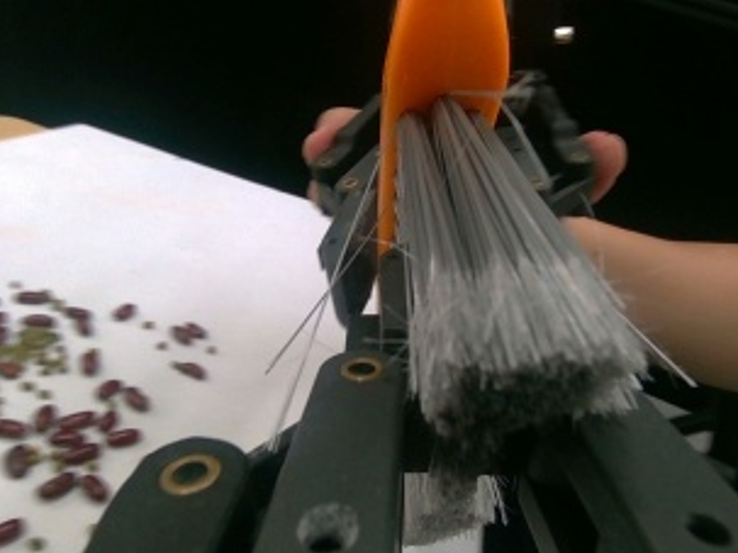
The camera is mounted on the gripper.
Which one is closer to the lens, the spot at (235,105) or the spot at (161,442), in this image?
spot at (161,442)

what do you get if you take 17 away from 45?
you get 28.

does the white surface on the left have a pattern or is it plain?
plain, no pattern

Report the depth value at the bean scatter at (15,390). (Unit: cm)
26.6

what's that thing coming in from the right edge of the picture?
it's a person's bare arm.

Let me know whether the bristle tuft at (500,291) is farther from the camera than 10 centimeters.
Nope.

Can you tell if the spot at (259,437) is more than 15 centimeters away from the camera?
Yep.

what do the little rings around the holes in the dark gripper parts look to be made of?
brass-coloured metal

